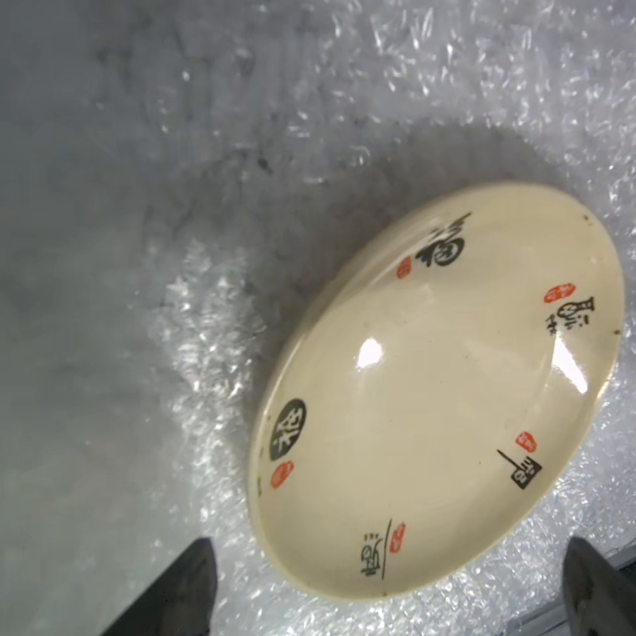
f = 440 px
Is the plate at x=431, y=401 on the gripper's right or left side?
right
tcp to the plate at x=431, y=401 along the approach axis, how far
64 mm
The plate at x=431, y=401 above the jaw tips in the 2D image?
yes
